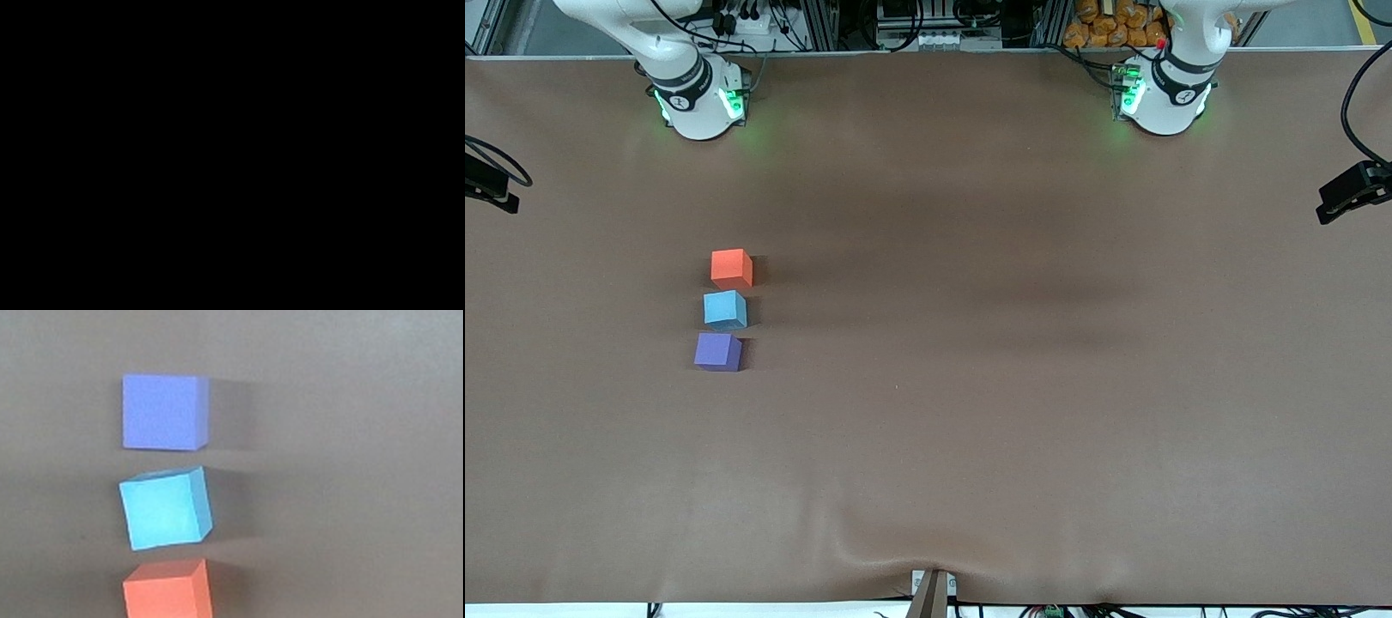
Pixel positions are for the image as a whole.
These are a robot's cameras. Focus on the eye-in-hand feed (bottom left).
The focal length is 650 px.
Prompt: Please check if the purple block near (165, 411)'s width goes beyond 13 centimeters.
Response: no

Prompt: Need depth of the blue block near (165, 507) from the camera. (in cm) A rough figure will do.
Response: 55 centimeters

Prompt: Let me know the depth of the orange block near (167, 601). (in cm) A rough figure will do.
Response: 57 centimeters

